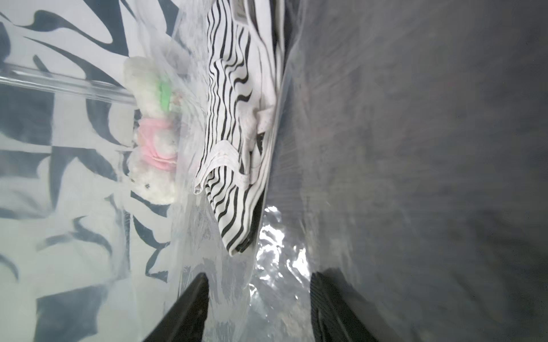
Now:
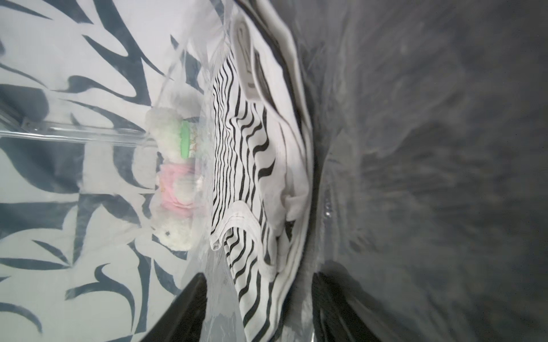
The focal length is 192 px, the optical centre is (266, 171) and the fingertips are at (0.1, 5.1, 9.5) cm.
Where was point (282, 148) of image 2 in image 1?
[259, 76]
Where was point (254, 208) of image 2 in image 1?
[234, 141]
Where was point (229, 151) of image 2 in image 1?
[212, 97]
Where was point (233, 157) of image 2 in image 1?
[216, 102]
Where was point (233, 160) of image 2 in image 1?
[216, 106]
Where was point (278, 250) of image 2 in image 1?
[251, 164]
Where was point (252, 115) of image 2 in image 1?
[236, 56]
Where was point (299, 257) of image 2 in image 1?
[268, 168]
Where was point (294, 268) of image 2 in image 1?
[264, 179]
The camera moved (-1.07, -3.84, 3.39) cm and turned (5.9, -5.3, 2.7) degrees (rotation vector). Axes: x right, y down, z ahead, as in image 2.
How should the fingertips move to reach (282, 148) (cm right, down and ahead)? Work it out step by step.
Same point in image 1: (259, 76)
Lens distortion: small, but non-square pixels can throw off triangulation
Estimated depth ≈ 11.0 cm
Right of the camera = (x - centre x) · depth / focal length = (282 - 266) · 11.0 / 192 = 0.9 cm
Down from the camera = (y - centre y) · depth / focal length = (148 - 171) · 11.0 / 192 = -1.3 cm
From the fingertips = (right, down, depth) - fingertips = (0.9, -1.3, 11.0) - (0.1, 5.1, 9.5) = (0.8, -6.4, 1.5) cm
Is that point where the fingertips would close? no
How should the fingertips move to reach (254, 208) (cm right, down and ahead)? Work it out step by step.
Same point in image 1: (234, 141)
Lens distortion: small, but non-square pixels can throw off triangulation
Estimated depth ≈ 13.8 cm
Right of the camera ≈ -0.9 cm
Down from the camera ≈ 2.5 cm
From the fingertips = (right, down, depth) - fingertips = (-0.9, 2.5, 13.8) - (0.1, 5.1, 9.5) = (-1.0, -2.6, 4.3) cm
Is that point where the fingertips would close? no
